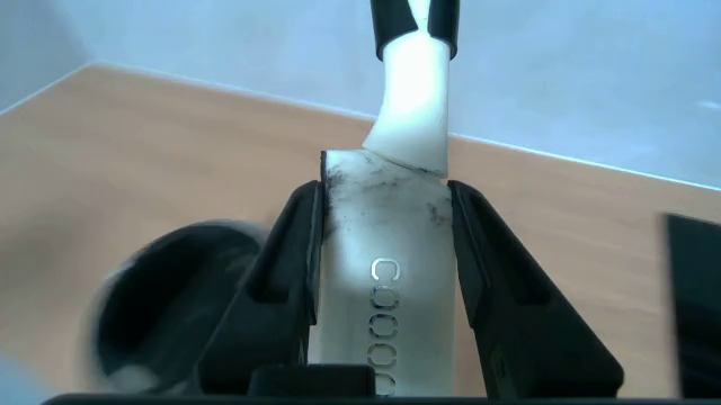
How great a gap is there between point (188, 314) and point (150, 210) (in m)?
0.444

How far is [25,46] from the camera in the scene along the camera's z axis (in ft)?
2.776

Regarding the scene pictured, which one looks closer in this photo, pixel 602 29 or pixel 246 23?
pixel 602 29

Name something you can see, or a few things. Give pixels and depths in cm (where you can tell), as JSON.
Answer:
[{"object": "utensil", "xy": [389, 259]}, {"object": "holder", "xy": [169, 304], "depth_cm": 27.8}]

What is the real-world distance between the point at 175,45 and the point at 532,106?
750mm

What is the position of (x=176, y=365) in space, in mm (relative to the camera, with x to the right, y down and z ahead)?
(-118, 106, 240)

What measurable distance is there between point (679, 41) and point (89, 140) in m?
1.048

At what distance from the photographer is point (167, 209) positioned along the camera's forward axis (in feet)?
2.081

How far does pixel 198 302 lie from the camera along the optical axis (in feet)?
0.891

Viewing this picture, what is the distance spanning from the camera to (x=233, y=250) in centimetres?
29.8

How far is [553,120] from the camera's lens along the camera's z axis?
552 millimetres

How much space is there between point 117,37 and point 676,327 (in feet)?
3.956

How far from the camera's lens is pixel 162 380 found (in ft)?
0.769

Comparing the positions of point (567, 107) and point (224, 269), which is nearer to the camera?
point (224, 269)

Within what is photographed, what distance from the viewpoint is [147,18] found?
0.799 meters

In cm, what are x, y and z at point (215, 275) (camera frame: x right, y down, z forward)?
(-10.9, 5.6, 28.5)

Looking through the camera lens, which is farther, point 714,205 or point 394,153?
point 714,205

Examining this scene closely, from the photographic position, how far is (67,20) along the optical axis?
0.895 metres
